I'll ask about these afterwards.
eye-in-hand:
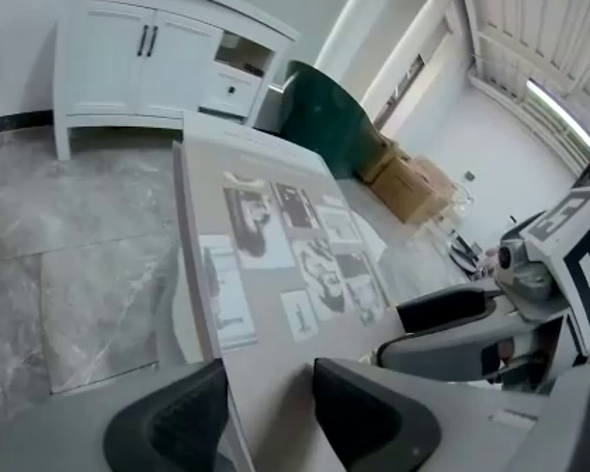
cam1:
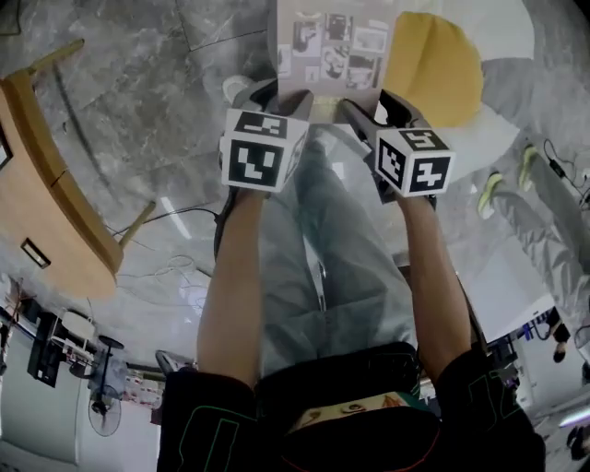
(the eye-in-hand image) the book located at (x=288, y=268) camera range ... 12 centimeters
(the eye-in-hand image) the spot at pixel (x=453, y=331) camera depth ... 10 centimeters
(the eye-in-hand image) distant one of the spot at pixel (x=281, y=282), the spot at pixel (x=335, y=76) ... the spot at pixel (x=335, y=76)
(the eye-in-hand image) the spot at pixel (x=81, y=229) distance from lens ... 46 centimeters
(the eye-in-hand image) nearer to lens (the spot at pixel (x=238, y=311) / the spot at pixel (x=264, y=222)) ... the spot at pixel (x=238, y=311)
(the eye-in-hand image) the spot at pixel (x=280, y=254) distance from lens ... 12 centimeters
